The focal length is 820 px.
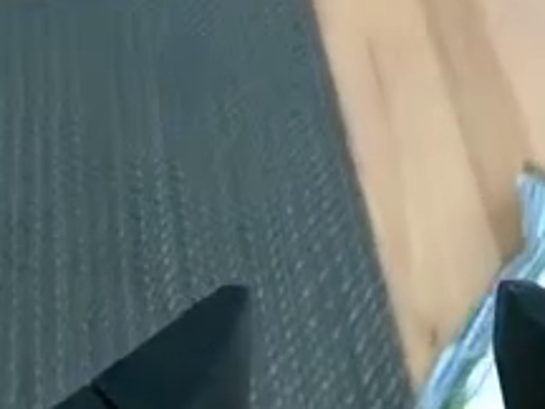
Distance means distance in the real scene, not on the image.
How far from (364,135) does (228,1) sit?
0.286 feet

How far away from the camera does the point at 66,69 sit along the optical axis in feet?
1.038

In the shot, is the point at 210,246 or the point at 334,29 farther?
the point at 334,29

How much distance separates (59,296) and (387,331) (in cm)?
10.6

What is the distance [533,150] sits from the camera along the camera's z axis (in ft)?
0.985

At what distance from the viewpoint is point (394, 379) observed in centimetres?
25.2

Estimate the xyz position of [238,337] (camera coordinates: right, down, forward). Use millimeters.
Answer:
(-4, 15, 93)

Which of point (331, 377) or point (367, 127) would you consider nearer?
point (331, 377)

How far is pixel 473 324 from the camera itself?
25.5 centimetres

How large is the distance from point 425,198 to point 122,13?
0.145 meters

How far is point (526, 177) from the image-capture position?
27.4 cm

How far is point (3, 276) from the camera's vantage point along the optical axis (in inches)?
10.58

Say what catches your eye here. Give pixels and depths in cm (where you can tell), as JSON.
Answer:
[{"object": "grey mat", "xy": [16, 218], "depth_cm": 28.1}, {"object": "silvery-white bar", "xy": [490, 374]}]

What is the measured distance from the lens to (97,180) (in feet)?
0.949

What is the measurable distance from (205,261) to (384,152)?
7.8 cm

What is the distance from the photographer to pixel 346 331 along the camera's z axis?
10.25 inches

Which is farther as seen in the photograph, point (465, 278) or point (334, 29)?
point (334, 29)

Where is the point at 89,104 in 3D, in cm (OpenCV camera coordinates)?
(-6.9, -3.8, 30.7)
